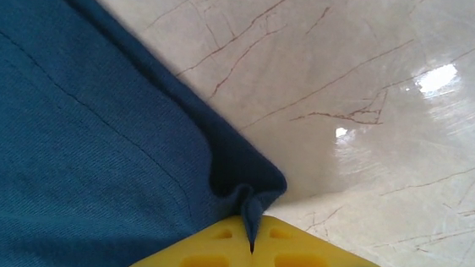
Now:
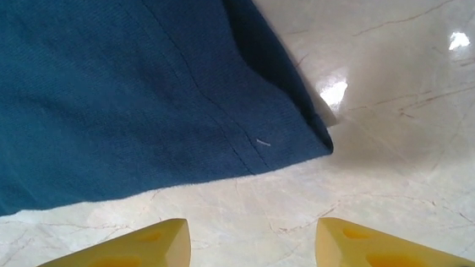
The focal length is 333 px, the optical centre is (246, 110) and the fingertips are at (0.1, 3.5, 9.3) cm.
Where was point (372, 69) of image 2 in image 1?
[394, 218]
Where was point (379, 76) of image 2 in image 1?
[400, 223]
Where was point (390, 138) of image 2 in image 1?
out of view
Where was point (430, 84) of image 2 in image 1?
[441, 228]
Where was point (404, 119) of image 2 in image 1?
[420, 253]
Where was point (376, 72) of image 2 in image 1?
[398, 220]
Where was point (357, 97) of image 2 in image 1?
[381, 238]
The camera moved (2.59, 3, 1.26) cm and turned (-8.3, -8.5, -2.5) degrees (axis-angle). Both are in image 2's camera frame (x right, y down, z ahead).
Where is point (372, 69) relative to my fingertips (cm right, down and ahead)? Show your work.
Same point in image 1: (394, 218)
Lens distortion: small
Without the rotation = (394, 218) rotated by (8.3, 8.5, 2.5) degrees = (446, 181)
Shift in y = 181 - 69 = 112 px
Pixels from centre = 181 - 110 = 71 px
Depth = (focal length × move down - pixels from centre × move ahead) / shift = (333 × 3 - 71 × 1.26) / 112 = (999 - 89.46) / 112 = 909.54 / 112 = 8.1 cm
Right of the camera = (x - centre x) × depth / focal length = (372 - 246) × 8.1 / 333 = 3.1 cm
Down from the camera = (y - centre y) × depth / focal length = (69 - 110) × 8.1 / 333 = -1.0 cm
Offset = (right, down, depth) - fingertips = (3.1, -1.0, 8.1) - (0.1, 3.5, 9.3) = (3.0, -4.5, -1.2) cm
Would closing now pinch that exact spot? no
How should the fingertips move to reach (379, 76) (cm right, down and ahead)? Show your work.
Same point in image 1: (400, 223)
Lens distortion: small
Without the rotation = (400, 223) rotated by (8.3, 8.5, 2.5) degrees = (452, 186)
Shift in y = 186 - 76 = 110 px
Pixels from centre = 186 - 110 = 76 px
Depth = (focal length × move down - pixels from centre × move ahead) / shift = (333 × 3 - 76 × 1.26) / 110 = (999 - 95.76) / 110 = 903.24 / 110 = 8.2 cm
Right of the camera = (x - centre x) × depth / focal length = (379 - 246) × 8.2 / 333 = 3.3 cm
Down from the camera = (y - centre y) × depth / focal length = (76 - 110) × 8.2 / 333 = -0.8 cm
Offset = (right, down, depth) - fingertips = (3.3, -0.8, 8.2) - (0.1, 3.5, 9.3) = (3.2, -4.3, -1.1) cm
Would closing now pinch that exact spot? no
